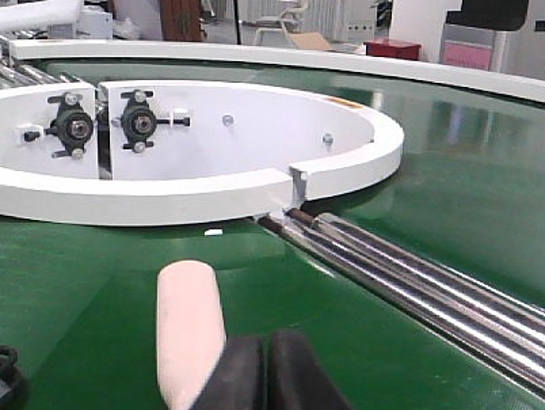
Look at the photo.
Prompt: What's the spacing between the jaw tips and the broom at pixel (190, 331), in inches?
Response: 9.8 in.

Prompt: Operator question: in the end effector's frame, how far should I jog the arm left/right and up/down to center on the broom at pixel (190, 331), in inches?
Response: Left 1.5 in and down 4.7 in.

